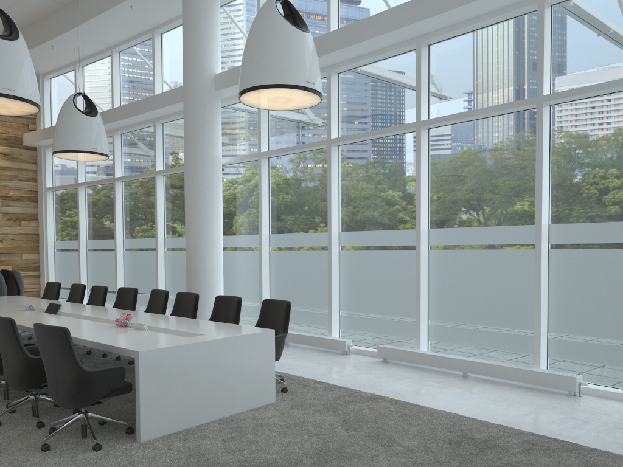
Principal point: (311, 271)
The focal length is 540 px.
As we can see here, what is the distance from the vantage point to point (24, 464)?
3.83 metres

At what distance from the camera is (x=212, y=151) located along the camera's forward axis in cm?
935

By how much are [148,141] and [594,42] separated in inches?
351

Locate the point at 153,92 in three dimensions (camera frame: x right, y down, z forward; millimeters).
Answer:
(-3298, -3723, 11271)

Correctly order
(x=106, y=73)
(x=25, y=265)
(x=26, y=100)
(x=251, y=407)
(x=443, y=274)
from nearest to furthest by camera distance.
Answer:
(x=251, y=407)
(x=26, y=100)
(x=443, y=274)
(x=106, y=73)
(x=25, y=265)

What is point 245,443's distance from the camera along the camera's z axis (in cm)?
423

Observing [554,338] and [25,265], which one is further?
[25,265]

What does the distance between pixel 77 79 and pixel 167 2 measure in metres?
4.37

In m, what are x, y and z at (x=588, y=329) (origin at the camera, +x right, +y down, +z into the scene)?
(2.96, 0.63, 5.77)

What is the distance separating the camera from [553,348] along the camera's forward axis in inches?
238

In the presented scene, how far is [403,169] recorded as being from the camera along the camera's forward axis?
7.44 m

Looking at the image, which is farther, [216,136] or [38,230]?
[38,230]

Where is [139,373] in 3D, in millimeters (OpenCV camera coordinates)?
(-1355, 803, 4240)

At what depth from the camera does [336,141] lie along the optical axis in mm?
8054

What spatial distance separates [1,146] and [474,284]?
12.5 m

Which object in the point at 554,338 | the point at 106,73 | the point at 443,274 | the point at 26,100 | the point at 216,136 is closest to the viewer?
the point at 26,100

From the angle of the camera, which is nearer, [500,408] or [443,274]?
[500,408]

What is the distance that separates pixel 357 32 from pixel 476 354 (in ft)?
14.8

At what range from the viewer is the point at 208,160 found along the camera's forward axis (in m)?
9.31

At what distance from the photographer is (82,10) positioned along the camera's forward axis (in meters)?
11.0

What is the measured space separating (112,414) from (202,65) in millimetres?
6417

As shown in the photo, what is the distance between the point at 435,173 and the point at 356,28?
2.22 metres

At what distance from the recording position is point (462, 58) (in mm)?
6746
